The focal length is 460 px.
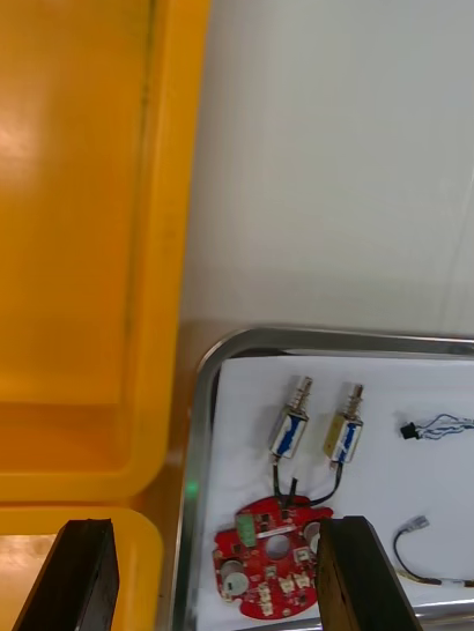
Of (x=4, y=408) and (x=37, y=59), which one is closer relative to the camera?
(x=37, y=59)

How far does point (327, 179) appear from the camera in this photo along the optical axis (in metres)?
0.273

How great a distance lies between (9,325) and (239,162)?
158 millimetres

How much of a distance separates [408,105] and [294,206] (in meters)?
0.092

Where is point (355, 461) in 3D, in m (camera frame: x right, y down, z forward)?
(0.083, 0.103, 0.321)

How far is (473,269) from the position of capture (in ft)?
1.017

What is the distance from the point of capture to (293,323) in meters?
0.288

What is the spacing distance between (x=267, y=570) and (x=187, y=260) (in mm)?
219

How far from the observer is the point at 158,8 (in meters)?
0.192

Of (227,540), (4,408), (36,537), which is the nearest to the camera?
(4,408)

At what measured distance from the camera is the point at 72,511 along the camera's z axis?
21.1cm

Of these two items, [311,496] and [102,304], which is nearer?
[102,304]

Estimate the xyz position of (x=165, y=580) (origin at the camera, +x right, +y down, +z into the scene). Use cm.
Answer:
(-4.9, 18.2, 30.7)

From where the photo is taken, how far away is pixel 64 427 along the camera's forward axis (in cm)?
24.7

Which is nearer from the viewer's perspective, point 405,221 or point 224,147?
point 224,147

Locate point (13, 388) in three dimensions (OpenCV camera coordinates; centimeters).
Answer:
(-12.9, 4.2, 25.6)

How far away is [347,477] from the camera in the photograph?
32.2 cm

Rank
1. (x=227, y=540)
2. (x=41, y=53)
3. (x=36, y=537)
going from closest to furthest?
1. (x=41, y=53)
2. (x=36, y=537)
3. (x=227, y=540)

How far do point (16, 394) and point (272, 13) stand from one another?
0.256 metres

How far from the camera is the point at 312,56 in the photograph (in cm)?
25.4

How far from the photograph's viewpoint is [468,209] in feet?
0.981

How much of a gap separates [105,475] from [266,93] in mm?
218
